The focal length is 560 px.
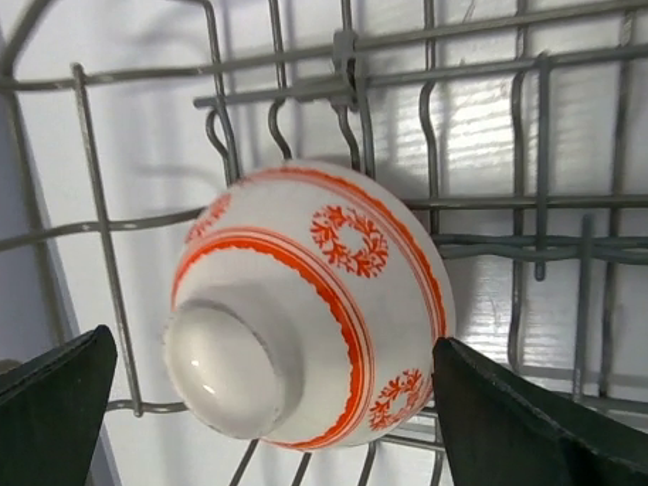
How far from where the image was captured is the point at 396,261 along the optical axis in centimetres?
18.1

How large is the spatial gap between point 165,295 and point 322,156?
0.112 meters

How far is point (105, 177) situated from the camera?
0.276 metres

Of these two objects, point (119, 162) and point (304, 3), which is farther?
point (119, 162)

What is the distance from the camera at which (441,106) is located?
20.4 cm

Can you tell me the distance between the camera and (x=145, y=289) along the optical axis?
28.1 cm

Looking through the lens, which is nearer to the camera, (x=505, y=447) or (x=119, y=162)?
(x=505, y=447)

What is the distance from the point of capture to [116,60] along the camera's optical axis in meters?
0.260

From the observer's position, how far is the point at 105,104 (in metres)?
0.268

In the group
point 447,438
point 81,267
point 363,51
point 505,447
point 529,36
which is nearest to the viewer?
point 505,447

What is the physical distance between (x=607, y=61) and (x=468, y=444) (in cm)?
13.1

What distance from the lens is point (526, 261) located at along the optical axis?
0.195m

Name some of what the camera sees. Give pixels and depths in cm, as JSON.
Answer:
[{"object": "white round bowl", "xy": [304, 309], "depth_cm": 16.9}]

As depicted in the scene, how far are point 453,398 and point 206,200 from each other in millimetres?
160

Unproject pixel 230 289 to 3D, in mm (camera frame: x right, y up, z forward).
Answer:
(-29, -15, 170)

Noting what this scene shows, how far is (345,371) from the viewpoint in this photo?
0.171 metres

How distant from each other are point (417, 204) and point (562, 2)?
3.11 inches

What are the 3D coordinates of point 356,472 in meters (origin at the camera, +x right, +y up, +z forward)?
(0.015, -0.106, 0.249)
